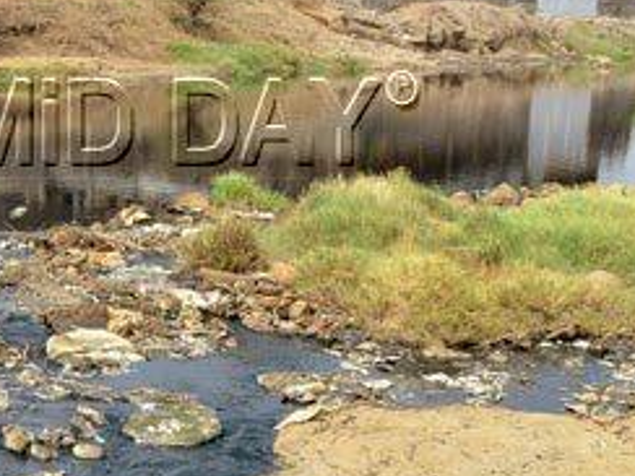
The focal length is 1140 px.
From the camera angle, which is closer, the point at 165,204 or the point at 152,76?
the point at 165,204

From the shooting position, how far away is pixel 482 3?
190 ft

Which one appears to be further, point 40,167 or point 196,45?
point 196,45

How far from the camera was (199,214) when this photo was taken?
18.5 m

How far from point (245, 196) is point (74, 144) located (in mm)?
9152

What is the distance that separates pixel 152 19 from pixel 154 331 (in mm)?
37183

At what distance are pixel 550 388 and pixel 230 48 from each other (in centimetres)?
3673

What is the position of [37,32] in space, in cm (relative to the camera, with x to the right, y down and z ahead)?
(-1149, -843, 4559)

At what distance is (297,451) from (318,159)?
1642cm

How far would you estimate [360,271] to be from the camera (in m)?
13.6

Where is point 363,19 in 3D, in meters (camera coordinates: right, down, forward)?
(2.04, -9.88, 51.43)

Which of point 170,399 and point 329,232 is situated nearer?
point 170,399

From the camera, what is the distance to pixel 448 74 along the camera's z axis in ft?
165

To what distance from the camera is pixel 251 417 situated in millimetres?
9993

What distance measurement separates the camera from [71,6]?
1853 inches

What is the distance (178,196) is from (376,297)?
8.23 metres

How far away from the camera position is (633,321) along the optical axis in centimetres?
1281

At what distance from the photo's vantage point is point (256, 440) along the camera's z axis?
949 cm

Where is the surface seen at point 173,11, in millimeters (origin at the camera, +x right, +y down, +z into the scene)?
(-6162, -9677, 47942)

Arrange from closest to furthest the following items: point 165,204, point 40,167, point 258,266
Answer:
point 258,266 → point 165,204 → point 40,167

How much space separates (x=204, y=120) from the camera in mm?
32142

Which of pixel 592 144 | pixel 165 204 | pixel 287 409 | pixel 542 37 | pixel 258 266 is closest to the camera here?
pixel 287 409

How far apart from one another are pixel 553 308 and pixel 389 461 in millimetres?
4409
